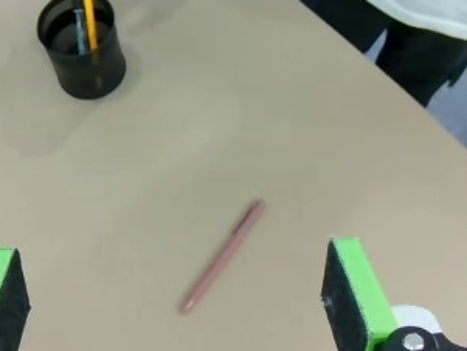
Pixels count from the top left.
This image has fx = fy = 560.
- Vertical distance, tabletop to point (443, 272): 0 millimeters.
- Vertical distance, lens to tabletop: 565 millimeters.
